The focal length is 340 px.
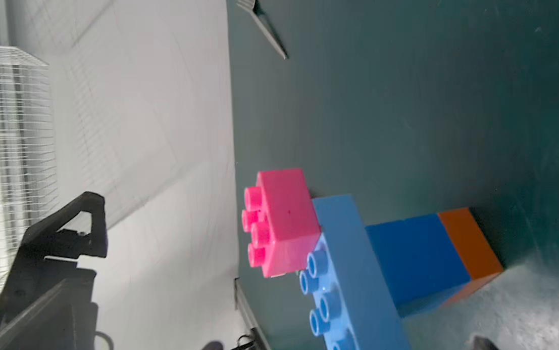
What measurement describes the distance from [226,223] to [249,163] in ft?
1.214

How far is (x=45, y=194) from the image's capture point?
870mm

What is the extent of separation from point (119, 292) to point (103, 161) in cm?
31.0

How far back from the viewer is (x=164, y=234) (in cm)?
94.2

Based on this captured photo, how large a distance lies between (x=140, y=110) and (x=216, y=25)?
0.269 metres

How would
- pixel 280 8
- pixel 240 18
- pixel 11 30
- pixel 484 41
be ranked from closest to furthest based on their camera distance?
1. pixel 484 41
2. pixel 280 8
3. pixel 240 18
4. pixel 11 30

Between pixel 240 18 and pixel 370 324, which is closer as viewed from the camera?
pixel 370 324

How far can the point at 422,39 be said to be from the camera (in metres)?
0.183

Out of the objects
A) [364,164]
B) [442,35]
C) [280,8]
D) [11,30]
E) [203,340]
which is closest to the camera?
[442,35]

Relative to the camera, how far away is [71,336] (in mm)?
272

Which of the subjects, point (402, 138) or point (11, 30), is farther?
point (11, 30)

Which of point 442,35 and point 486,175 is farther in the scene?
point 442,35

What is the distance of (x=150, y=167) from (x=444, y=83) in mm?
841

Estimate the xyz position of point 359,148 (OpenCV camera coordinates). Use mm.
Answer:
(62, -19, 251)

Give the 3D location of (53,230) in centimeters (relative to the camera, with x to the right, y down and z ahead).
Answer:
(-19.6, 4.6, 34.0)

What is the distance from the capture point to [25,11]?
81.6cm

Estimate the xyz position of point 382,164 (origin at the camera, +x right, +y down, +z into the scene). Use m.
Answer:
(0.071, -0.007, 0.224)

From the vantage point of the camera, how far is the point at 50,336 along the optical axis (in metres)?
0.267

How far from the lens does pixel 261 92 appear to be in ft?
1.703

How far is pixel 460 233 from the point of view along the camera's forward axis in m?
0.146

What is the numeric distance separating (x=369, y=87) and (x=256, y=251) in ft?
0.483

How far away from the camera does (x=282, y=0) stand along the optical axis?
1.343ft

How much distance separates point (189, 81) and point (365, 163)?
2.418 ft
